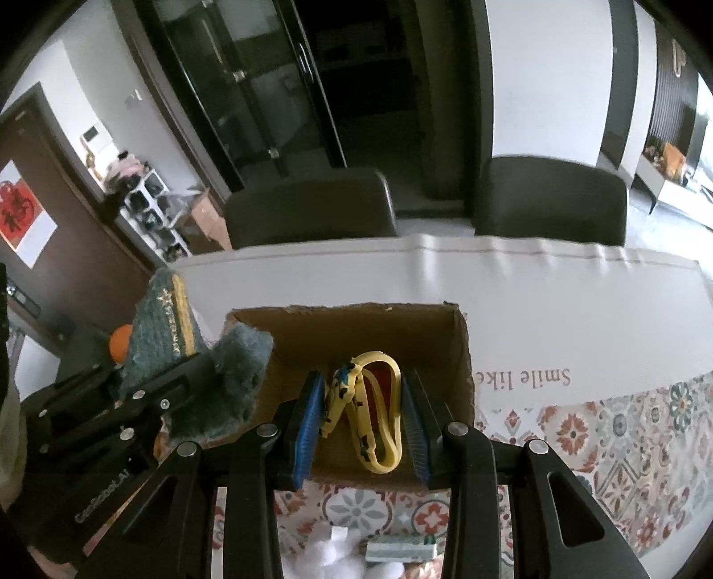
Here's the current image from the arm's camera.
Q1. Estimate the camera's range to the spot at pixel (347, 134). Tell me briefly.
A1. The spot at pixel (347, 134) sits 122.6 centimeters from the camera.

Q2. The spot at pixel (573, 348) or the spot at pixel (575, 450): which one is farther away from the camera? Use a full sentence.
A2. Between the spot at pixel (573, 348) and the spot at pixel (575, 450), the more distant from the lens is the spot at pixel (573, 348).

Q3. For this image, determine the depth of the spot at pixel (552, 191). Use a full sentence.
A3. The distance from the camera to the spot at pixel (552, 191) is 39.5 centimeters.

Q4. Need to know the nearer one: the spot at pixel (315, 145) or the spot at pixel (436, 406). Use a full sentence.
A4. From the camera's viewpoint, the closer of the spot at pixel (315, 145) and the spot at pixel (436, 406) is the spot at pixel (436, 406).

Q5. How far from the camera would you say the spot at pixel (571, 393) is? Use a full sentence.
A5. The spot at pixel (571, 393) appears at a camera distance of 27.6 centimeters.

